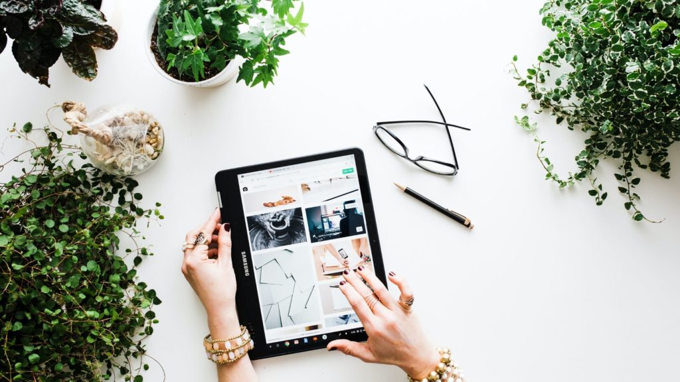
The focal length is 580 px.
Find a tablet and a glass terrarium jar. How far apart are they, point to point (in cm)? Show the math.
Tablet: at (299, 248), depth ≈ 85.8 cm
Glass terrarium jar: at (117, 136), depth ≈ 80.9 cm
Gap across the image ≈ 29.6 cm
Depth gap = 85.8 − 80.9 = 4.9 cm
Straight-line distance = √(gap across the image² + depth gap²) = √(29.6² + 4.9²) = 30.0 cm
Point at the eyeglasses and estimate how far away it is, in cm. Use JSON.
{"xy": [420, 160], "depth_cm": 86.7}
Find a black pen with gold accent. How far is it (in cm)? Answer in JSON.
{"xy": [437, 207], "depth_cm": 86.1}
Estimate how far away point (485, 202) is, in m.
0.872
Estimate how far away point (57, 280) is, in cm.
76.5
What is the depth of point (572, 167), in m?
0.872
